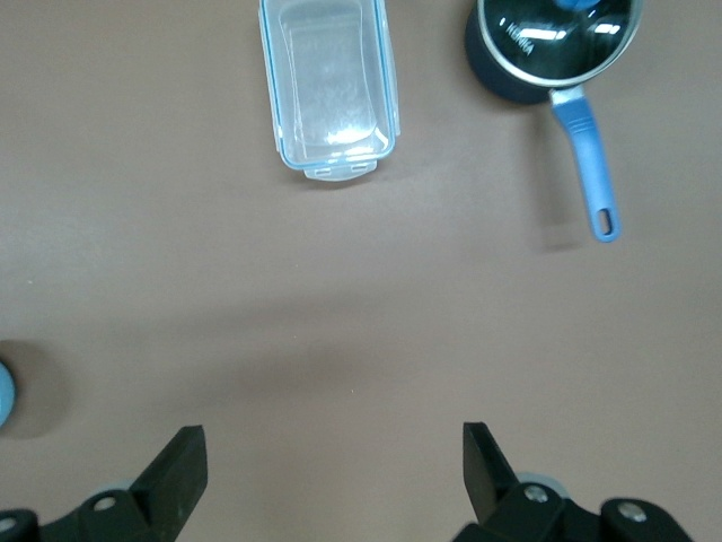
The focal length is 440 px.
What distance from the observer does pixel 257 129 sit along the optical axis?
554 mm

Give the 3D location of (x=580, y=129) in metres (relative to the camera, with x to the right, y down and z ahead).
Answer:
(0.230, -0.152, 0.461)

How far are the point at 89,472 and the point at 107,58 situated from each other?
21.78 inches

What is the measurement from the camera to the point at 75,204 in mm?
566

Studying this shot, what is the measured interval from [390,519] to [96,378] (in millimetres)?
445

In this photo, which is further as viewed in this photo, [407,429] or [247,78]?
[407,429]

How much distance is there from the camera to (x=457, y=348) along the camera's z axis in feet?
1.90

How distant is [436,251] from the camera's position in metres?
0.57

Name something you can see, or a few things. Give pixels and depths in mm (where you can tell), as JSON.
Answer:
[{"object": "blue handle", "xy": [587, 150], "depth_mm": 460}, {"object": "blue bowl", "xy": [6, 398], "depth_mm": 560}, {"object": "clear plastic lidded container", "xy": [329, 92]}]

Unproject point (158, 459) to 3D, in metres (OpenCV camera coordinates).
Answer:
(-0.060, 0.054, 0.126)

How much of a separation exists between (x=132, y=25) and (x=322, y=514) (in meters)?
0.69

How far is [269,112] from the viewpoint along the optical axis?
553 millimetres

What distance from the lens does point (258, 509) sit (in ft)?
1.96

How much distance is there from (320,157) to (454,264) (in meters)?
0.22

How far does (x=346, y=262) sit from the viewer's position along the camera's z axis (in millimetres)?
569

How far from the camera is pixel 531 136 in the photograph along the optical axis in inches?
21.64

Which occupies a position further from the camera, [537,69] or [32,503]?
[32,503]

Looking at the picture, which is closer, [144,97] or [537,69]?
[537,69]
